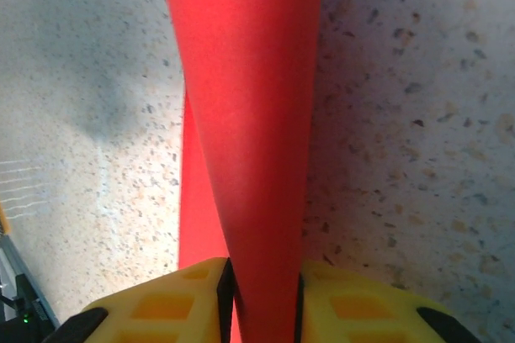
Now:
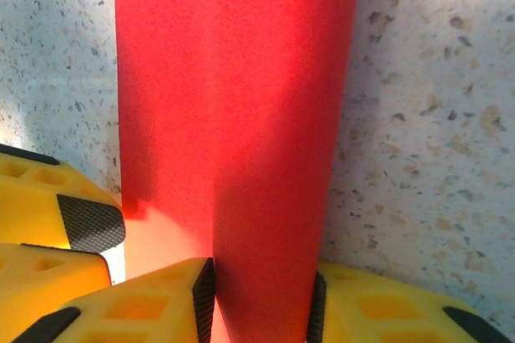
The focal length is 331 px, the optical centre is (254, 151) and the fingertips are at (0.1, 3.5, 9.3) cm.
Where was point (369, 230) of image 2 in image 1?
[389, 229]
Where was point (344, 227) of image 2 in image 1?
[367, 225]
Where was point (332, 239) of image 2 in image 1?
[356, 236]
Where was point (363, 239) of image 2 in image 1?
[383, 237]
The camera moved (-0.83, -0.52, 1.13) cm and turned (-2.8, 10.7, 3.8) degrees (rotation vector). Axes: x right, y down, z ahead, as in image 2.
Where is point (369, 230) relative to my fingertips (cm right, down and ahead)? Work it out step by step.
Same point in image 1: (389, 229)
Lens distortion: small
With the camera's turn undone = (389, 229) rotated by (2.8, -10.7, -3.8) degrees = (324, 202)
Disparity in x = 324 - 369 = -45 px
Pixels from centre = 324 - 254 = 70 px
Depth = (focal length * move right - pixels from centre * move ahead) / disparity = (331 * (-0.83) - 70 * 1.13) / (-45) = (-274.73 - 79.1) / (-45) = -353.83 / (-45) = 7.9 cm
Right of the camera = (x - centre x) * depth / focal length = (369 - 254) * 7.9 / 331 = 2.7 cm
Down from the camera = (y - centre y) * depth / focal length = (230 - 151) * 7.9 / 331 = 1.9 cm
Offset = (right, down, depth) - fingertips = (2.7, 1.9, 7.9) - (0.1, 3.5, 9.3) = (2.6, -1.6, -1.4) cm
Between the fingers? no
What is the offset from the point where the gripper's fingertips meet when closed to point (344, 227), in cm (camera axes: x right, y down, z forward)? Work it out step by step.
Same point in image 1: (367, 225)
Lens distortion: small
With the camera's turn undone = (367, 225) rotated by (2.8, -10.7, -3.8) degrees = (305, 200)
Disparity in x = 305 - 344 = -39 px
Pixels from centre = 305 - 254 = 51 px
Depth = (focal length * move right - pixels from centre * move ahead) / disparity = (331 * (-0.83) - 51 * 1.13) / (-39) = (-274.73 - 57.63) / (-39) = -332.36 / (-39) = 8.5 cm
Right of the camera = (x - centre x) * depth / focal length = (344 - 254) * 8.5 / 331 = 2.3 cm
Down from the camera = (y - centre y) * depth / focal length = (227 - 151) * 8.5 / 331 = 2.0 cm
Offset = (right, down, depth) - fingertips = (2.3, 2.0, 8.5) - (0.1, 3.5, 9.3) = (2.2, -1.5, -0.8) cm
Between the fingers? maybe
